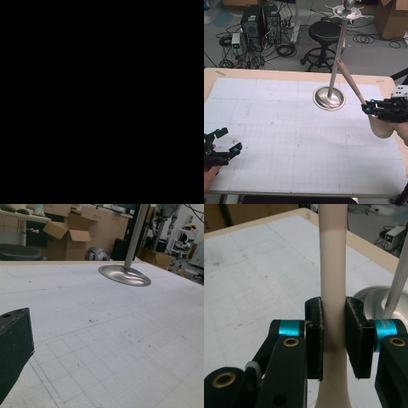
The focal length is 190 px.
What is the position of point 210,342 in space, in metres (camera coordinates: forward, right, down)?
(0.323, -0.164, 0.062)

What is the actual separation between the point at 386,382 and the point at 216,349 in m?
0.306

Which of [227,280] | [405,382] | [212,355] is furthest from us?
[227,280]

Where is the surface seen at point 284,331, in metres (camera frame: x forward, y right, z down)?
(0.082, -0.009, 0.011)

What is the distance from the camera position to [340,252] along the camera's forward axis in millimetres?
83

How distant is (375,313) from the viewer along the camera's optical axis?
326 mm

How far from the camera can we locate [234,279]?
0.444 meters

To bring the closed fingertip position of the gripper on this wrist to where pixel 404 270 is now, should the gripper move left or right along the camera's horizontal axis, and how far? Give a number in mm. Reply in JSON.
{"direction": "right", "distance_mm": 131}

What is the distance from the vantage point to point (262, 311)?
363 mm

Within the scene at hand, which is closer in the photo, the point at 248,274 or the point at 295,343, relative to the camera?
the point at 295,343

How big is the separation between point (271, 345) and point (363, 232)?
2204 millimetres

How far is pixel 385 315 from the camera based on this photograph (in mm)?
317

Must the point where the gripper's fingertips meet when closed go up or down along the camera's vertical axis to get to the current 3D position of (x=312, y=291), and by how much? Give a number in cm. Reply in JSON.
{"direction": "up", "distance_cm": 3.6}

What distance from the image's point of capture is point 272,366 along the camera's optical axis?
55mm

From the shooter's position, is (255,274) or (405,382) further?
(255,274)

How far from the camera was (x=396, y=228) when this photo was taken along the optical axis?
168.6 cm

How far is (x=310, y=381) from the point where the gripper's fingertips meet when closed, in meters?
0.180

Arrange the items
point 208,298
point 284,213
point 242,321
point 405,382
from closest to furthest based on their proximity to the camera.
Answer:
point 405,382 → point 242,321 → point 208,298 → point 284,213

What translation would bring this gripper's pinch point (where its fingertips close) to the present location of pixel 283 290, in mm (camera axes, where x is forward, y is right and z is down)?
(291, -62, -40)

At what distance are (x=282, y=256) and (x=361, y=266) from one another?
21.0cm

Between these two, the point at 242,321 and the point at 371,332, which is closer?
the point at 371,332

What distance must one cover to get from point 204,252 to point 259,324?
354mm

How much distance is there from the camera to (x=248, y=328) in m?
0.337

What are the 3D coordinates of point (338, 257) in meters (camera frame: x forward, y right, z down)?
(0.083, 0.015, -0.022)

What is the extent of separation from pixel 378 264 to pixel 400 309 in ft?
0.531

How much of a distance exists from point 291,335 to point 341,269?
0.037m

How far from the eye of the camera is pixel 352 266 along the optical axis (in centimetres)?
44.3
